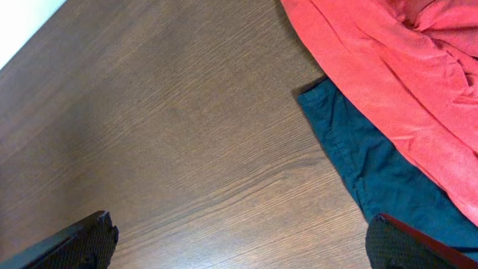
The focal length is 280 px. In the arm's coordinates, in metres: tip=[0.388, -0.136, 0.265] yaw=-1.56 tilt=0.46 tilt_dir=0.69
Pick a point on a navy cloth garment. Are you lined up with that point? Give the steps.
Navy cloth garment: at (391, 189)
Going straight down, the gripper lands at: (305, 138)
Gap right in the image ~ 0.098 m
Gap up in the image ~ -0.054 m
Image right, in the arm's axes = (cos(yaw), sin(yaw)) = (cos(-1.56), sin(-1.56)) = (0.011, -1.000)
Image up, in the arm's axes = (-sin(yaw), cos(yaw)) = (1.000, 0.011)
Move = gap right * image right + gap up * image up = 0.098 * (0.011, -1.000) + (-0.054) * (1.000, 0.011) = (-0.053, -0.099) m
New position = tip + move = (0.388, -0.136) + (-0.053, -0.099) = (0.335, -0.235) m
Distance to move = sqrt((-0.053)**2 + (-0.099)**2) = 0.112 m
Lined up (within 0.02 m)? 0.112 >= 0.02, so no
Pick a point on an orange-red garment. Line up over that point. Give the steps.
Orange-red garment: at (406, 34)
Going straight down, the gripper lands at: (305, 138)
Gap right in the image ~ 0.100 m
Gap up in the image ~ 0.113 m
Image right, in the arm's axes = (cos(yaw), sin(yaw)) = (cos(-1.56), sin(-1.56)) = (0.011, -1.000)
Image up, in the arm's axes = (-sin(yaw), cos(yaw)) = (1.000, 0.011)
Move = gap right * image right + gap up * image up = 0.100 * (0.011, -1.000) + 0.113 * (1.000, 0.011) = (0.114, -0.099) m
New position = tip + move = (0.388, -0.136) + (0.114, -0.099) = (0.502, -0.235) m
Distance to move = sqrt(0.114**2 + (-0.099)**2) = 0.151 m
Lined up already (within 0.02 m)? 0.151 >= 0.02, so no
